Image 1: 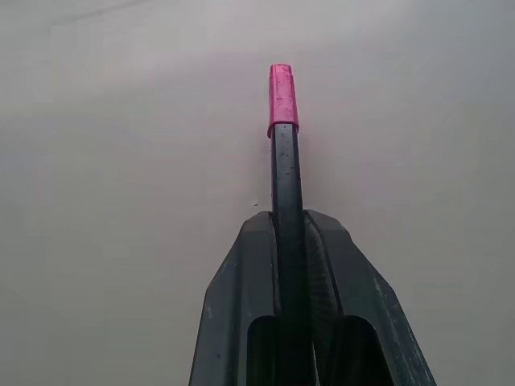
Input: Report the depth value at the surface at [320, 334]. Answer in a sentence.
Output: The surface at [320, 334] sits about 6.7cm away.
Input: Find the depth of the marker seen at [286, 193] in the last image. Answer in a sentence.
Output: I'd estimate 9.4cm.
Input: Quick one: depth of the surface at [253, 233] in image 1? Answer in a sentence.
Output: That's 7.8cm.
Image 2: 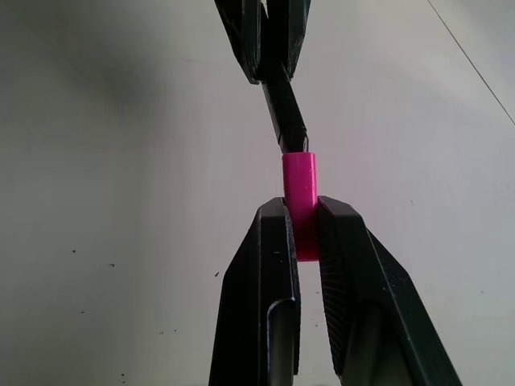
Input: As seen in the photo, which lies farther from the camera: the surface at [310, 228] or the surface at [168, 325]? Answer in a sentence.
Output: The surface at [168, 325] lies farther out.
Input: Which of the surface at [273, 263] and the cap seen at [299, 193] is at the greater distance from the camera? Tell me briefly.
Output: Probably the cap seen at [299, 193].
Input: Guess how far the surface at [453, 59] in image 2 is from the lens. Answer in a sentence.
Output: It's about 28.4cm away.
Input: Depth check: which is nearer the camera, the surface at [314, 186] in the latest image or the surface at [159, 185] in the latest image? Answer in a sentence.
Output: The surface at [314, 186] in the latest image is closest.
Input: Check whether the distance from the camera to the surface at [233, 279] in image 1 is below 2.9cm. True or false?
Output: false
